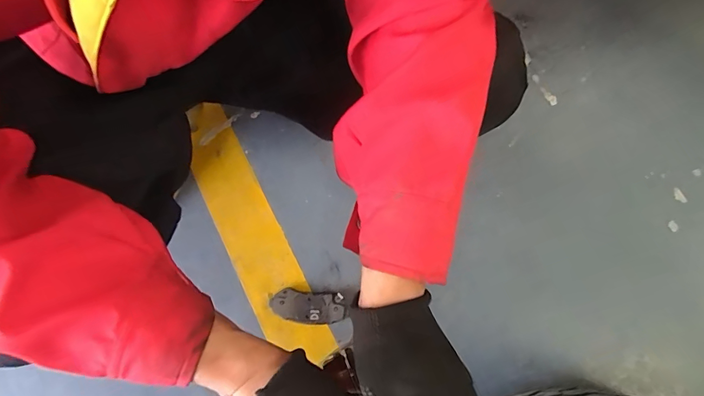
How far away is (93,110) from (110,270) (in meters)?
0.231

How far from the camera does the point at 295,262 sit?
65.1 cm

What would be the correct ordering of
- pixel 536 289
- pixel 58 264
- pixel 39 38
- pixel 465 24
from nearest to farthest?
pixel 58 264, pixel 465 24, pixel 39 38, pixel 536 289

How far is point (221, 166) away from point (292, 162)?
0.128m

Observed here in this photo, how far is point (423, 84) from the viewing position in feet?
0.819

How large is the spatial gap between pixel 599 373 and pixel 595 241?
0.219 metres

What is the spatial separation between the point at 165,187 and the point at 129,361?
0.718 ft

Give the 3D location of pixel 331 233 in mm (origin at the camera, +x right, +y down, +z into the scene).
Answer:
(-36, 62, 657)

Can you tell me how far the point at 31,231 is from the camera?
23.4cm

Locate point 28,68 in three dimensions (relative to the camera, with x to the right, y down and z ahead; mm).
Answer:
(-305, -122, 359)

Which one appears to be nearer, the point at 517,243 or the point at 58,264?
the point at 58,264

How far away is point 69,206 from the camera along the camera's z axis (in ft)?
0.868

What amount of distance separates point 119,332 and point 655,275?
78.2 centimetres

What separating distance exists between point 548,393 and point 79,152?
645mm

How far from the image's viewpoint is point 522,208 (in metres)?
0.715

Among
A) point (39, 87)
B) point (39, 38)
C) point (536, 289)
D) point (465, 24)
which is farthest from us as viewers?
point (536, 289)

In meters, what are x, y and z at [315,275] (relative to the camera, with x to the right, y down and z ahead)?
(-0.061, 0.131, 0.644)

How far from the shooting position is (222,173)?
2.267 ft

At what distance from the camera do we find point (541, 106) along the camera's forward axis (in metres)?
0.738

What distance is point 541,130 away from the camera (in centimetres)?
73.1

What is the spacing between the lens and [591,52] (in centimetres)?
75.2

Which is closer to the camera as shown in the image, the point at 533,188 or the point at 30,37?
the point at 30,37
